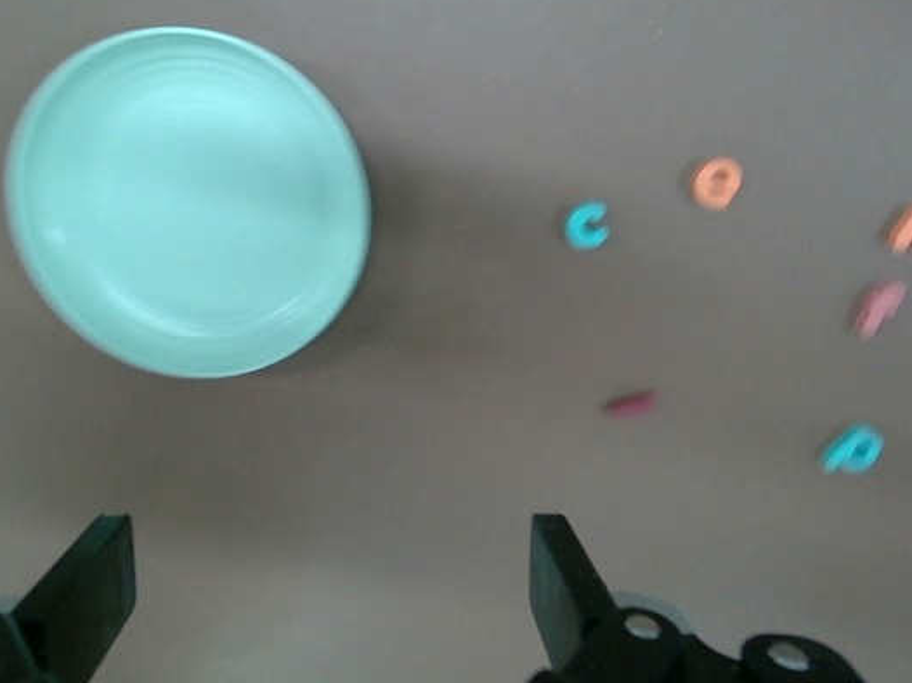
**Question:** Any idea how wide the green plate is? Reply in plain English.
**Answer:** I'd estimate 20.1 centimeters.

